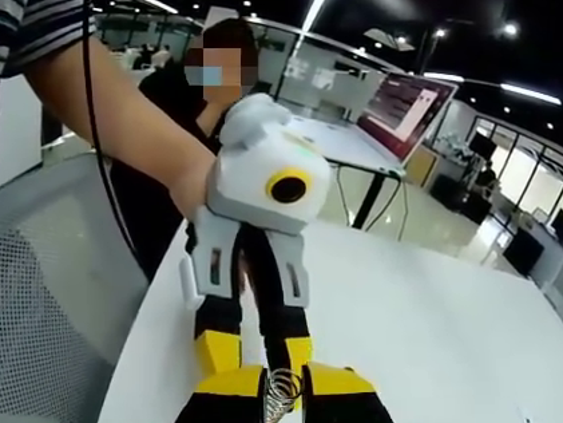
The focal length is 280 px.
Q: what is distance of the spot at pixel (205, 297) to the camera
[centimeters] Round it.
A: 15 cm
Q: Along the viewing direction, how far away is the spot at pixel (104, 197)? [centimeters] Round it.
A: 25 cm
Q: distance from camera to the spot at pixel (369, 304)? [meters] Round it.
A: 0.41 m
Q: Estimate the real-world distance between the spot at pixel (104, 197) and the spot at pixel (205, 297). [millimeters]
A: 183 mm
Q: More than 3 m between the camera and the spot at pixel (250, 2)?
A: yes
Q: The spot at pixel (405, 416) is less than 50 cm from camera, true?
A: yes
